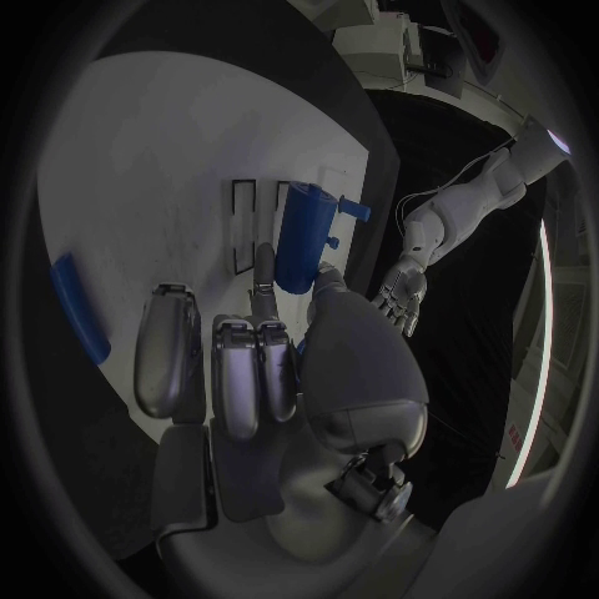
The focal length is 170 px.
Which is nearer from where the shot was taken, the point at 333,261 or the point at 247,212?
the point at 247,212

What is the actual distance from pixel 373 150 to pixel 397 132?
1133 mm

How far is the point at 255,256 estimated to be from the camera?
13.2 cm

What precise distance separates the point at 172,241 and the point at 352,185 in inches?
10.25

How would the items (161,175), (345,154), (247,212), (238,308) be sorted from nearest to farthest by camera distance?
1. (161,175)
2. (247,212)
3. (238,308)
4. (345,154)

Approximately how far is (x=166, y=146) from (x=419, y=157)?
1471 millimetres

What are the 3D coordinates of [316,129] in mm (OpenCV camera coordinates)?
(21, -141, 139)

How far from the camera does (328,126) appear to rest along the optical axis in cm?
15.1

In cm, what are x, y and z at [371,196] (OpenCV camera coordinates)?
(17.6, -19.2, 34.2)

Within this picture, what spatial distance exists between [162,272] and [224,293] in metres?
0.054

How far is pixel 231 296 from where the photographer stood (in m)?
0.142

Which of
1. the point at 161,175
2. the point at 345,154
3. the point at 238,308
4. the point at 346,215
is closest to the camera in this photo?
the point at 161,175

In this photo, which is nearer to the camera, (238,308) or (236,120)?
(236,120)

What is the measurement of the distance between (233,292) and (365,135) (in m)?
0.291

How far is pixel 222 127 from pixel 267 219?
63 mm

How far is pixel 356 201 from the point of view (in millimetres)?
274

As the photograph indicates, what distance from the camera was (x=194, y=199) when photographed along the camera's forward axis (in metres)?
0.087

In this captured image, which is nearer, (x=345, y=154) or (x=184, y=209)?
(x=184, y=209)

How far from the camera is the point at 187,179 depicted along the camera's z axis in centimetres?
7.9

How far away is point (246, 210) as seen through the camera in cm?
11.0

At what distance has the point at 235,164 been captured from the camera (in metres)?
0.098

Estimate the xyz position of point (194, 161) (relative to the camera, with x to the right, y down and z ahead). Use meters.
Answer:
(-0.061, -0.066, 0.077)

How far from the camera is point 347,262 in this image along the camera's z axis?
1.172 ft
